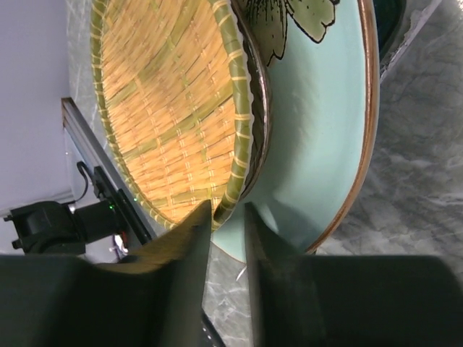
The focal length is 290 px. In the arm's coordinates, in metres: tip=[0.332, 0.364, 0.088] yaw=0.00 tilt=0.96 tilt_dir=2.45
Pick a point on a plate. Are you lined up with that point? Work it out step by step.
Plate: at (323, 63)
Going straight down, the gripper lands at: (306, 176)
Error right in the picture ≈ 0.042 m
Error up in the picture ≈ 0.069 m
Picture right, in the arm's axes = (cos(yaw), sin(yaw)) = (cos(0.00), sin(0.00)) = (1.000, 0.000)
Picture up, in the arm's axes = (-sin(yaw), cos(yaw)) = (0.000, 1.000)
Move = error right × picture right + error up × picture up = 0.042 × (1.000, 0.000) + 0.069 × (0.000, 1.000) = (0.042, 0.069) m
Goal = tip + move = (0.332, 0.364) + (0.042, 0.069) = (0.374, 0.433) m
Distance to move = √(0.042² + 0.069²) = 0.081 m
Lined up (within 0.02 m)? 0.081 ≥ 0.02, so no
